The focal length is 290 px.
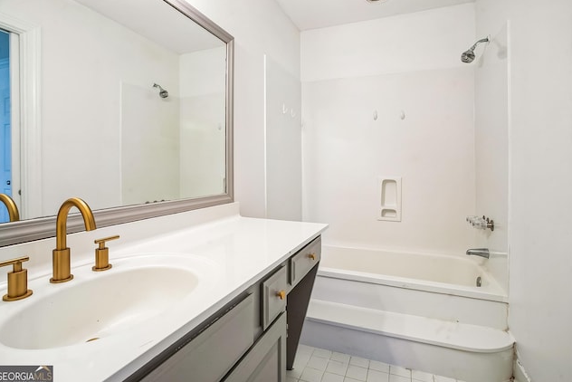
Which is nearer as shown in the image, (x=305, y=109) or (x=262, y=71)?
(x=262, y=71)

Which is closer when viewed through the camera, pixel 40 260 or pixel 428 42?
pixel 40 260

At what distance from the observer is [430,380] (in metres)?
1.46

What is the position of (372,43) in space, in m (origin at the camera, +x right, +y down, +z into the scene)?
(0.74, -1.26, 2.45)

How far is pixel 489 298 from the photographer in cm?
157

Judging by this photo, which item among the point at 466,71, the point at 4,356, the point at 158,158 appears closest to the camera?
the point at 4,356

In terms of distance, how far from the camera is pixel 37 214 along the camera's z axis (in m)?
0.75

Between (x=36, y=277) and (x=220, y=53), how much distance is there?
4.09ft

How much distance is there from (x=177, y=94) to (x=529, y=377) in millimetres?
2049

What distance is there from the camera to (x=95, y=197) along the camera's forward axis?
0.91 metres

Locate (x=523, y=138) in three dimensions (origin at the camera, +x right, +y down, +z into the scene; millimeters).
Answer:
(1157, -253, 1393)

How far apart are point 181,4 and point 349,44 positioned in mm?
1716

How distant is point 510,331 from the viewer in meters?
1.52

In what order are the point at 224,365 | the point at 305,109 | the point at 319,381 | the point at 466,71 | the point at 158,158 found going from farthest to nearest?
1. the point at 305,109
2. the point at 466,71
3. the point at 319,381
4. the point at 158,158
5. the point at 224,365

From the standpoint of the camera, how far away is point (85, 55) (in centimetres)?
88

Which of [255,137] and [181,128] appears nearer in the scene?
[181,128]

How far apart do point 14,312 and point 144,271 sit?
0.29 meters

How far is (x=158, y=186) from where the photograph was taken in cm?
116

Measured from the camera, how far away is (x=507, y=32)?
154 cm

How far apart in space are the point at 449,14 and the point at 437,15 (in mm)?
82

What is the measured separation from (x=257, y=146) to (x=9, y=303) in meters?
1.46

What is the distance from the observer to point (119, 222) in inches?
37.6

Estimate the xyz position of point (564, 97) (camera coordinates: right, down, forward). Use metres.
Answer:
(1.01, -0.34, 1.04)
